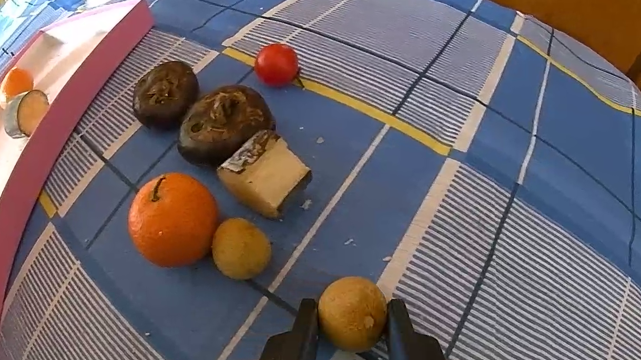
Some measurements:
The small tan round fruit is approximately 1.0 inches in width.
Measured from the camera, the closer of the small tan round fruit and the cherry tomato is the small tan round fruit.
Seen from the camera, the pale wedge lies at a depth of 4.8 inches.
